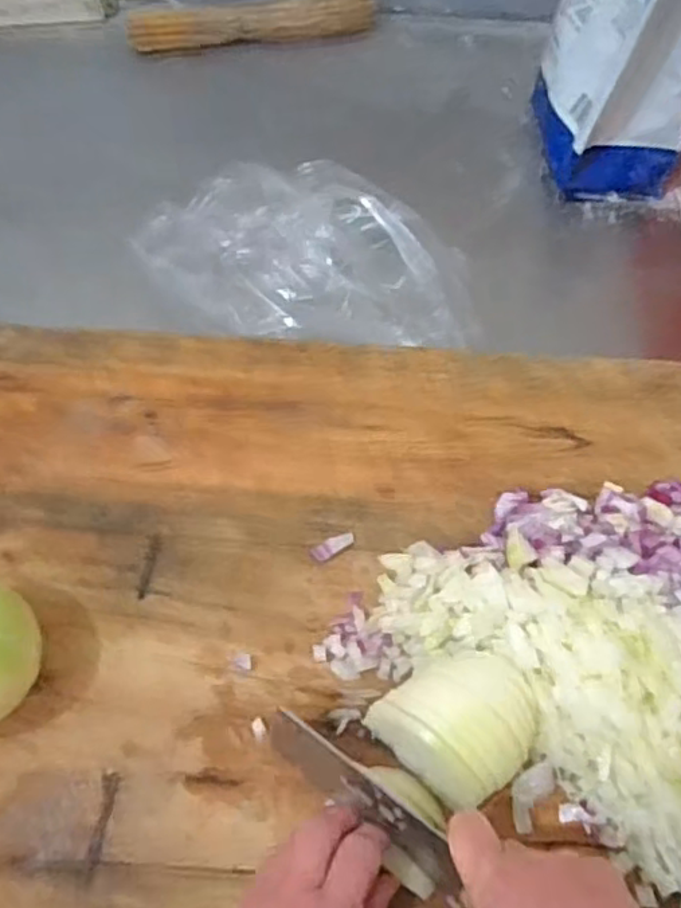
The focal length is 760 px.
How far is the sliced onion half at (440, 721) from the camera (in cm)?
47.3
